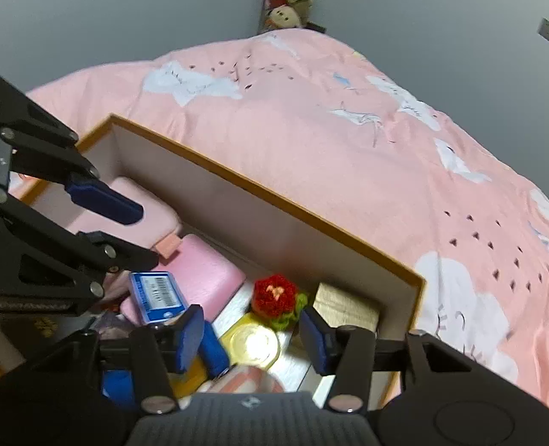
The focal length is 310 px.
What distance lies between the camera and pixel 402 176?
427 mm

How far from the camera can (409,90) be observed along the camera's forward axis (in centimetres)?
149.7

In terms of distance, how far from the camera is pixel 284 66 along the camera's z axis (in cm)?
65.7

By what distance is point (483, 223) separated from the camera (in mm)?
418

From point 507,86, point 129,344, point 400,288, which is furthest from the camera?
point 507,86

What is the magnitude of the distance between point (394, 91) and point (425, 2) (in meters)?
0.92

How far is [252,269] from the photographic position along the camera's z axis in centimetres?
32.3

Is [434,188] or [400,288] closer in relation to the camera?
[400,288]

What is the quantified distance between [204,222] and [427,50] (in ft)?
5.18

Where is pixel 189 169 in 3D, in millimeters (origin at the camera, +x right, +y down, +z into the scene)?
(-76, -49, 277)

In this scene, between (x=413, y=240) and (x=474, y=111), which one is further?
(x=474, y=111)

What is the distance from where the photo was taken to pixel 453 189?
47.1cm

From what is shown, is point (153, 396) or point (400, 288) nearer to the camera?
point (153, 396)

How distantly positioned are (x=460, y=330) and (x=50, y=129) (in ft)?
1.44

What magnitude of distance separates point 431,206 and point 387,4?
4.765 feet

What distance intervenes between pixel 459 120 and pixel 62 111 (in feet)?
5.48

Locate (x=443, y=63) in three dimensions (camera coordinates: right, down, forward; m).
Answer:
(0.864, -0.804, 1.298)

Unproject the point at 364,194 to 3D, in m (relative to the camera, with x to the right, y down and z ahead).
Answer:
(0.110, -0.035, 0.376)

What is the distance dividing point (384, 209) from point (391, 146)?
20.4cm

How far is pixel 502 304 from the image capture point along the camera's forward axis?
1.127ft

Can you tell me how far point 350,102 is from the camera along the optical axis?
60.9 centimetres

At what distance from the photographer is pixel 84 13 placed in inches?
34.47

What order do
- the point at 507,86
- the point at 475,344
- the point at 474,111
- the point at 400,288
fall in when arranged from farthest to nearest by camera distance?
the point at 474,111
the point at 507,86
the point at 475,344
the point at 400,288
